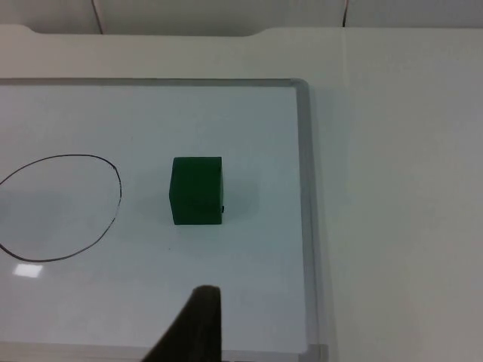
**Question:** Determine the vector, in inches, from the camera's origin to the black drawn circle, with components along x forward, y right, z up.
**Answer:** (21.6, -7.8, 1.8)

